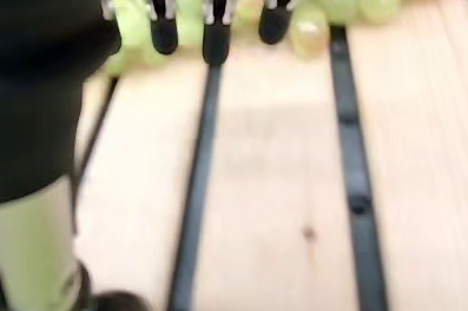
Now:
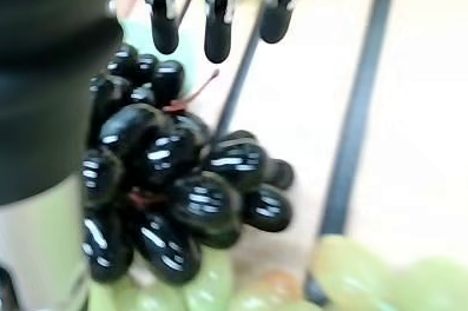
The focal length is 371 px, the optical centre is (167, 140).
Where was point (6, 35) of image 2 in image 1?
on the gripper
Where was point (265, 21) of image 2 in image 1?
on the gripper
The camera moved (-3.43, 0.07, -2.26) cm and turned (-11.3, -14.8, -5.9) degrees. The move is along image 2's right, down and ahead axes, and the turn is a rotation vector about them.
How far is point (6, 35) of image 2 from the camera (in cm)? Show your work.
Match in image 1: it moves with the camera, so can't triangulate
Estimated depth ≈ 4.8 cm
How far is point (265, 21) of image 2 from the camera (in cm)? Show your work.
Match in image 1: it moves with the camera, so can't triangulate
Estimated depth ≈ 15.7 cm
